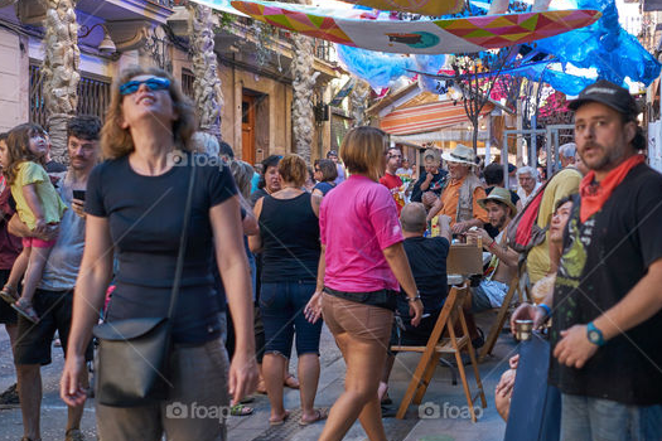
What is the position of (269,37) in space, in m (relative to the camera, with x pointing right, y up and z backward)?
(-1.90, 5.70, -29.48)

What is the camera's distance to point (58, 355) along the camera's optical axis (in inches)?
363

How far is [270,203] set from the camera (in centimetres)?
652

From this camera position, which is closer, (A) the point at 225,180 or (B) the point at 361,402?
(A) the point at 225,180

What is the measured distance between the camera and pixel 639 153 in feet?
10.8

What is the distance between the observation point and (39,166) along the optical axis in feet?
20.2

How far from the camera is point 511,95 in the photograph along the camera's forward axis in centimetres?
2325

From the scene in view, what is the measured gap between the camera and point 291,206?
6.48m

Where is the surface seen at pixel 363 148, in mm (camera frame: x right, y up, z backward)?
(184, 403, -5247)

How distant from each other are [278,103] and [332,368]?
88.8 feet

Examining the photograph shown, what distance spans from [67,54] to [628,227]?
15.8 m

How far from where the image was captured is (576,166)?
620 cm

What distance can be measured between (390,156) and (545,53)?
264 centimetres

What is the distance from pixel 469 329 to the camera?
7.84 meters

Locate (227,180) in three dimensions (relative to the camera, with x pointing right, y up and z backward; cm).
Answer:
(-36, 14, -339)

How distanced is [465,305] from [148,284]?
465 centimetres

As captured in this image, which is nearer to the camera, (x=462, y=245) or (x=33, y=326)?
(x=33, y=326)

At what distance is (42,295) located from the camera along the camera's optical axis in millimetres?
5924

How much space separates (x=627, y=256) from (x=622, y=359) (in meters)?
0.34

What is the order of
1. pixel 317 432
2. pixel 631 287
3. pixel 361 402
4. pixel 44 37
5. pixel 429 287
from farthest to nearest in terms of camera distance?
pixel 44 37, pixel 429 287, pixel 317 432, pixel 361 402, pixel 631 287

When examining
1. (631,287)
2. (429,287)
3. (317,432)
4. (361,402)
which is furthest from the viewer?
(429,287)

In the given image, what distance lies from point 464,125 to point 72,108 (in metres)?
7.85
